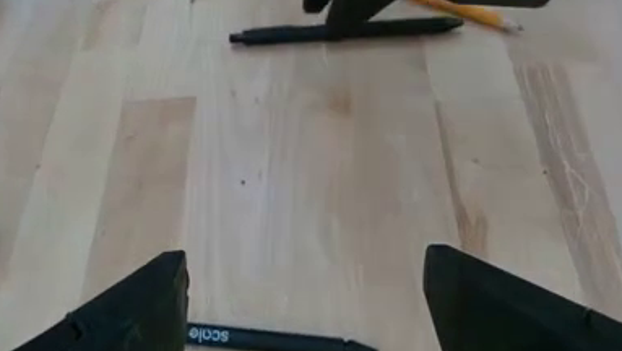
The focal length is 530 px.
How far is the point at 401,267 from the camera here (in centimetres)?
25.3

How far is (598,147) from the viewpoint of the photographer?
0.926 ft

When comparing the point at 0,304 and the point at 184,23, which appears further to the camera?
the point at 184,23

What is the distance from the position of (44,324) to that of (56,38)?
0.216 m

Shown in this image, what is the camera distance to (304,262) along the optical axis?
25.7cm

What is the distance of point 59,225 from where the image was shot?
27.8 cm

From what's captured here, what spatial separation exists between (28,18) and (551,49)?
1.189 feet

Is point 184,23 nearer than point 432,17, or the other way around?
point 432,17

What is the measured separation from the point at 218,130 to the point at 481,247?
0.155 m

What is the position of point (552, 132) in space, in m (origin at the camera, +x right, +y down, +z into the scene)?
(0.126, -0.023, 0.289)

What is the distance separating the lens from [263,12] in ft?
1.179

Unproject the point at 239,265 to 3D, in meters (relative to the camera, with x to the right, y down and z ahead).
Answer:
(-0.036, 0.044, 0.258)

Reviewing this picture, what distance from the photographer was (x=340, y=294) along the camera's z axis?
0.248 meters

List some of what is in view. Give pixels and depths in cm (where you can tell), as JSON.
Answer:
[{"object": "black pen", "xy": [283, 346], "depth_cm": 23.1}, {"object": "orange pencil", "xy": [444, 4]}]

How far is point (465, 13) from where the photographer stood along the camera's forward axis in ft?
1.113

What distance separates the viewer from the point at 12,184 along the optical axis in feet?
0.967

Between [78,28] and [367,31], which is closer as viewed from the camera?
[367,31]

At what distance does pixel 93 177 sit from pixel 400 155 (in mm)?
174
